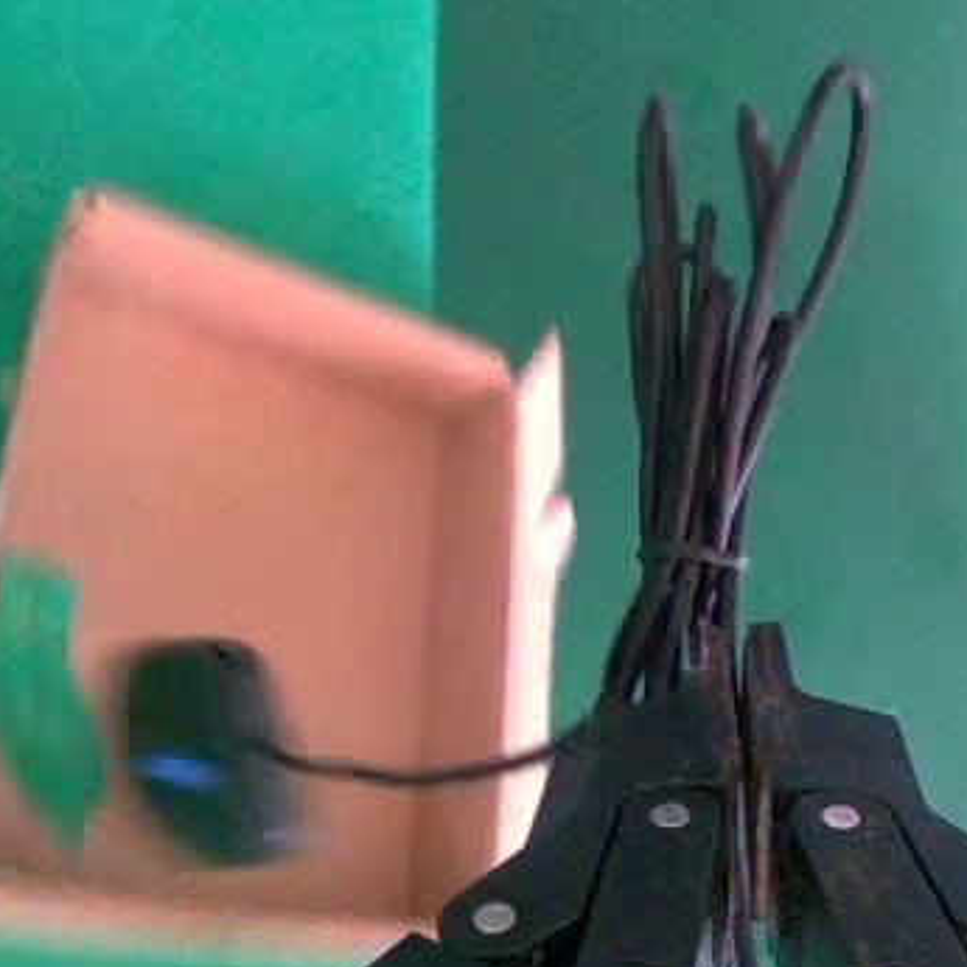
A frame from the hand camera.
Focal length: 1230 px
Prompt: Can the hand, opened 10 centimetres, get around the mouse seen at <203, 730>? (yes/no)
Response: Yes.

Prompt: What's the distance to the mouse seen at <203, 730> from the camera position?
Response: 40.5 centimetres.

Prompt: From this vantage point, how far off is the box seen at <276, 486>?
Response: Looks like 45.1 centimetres.

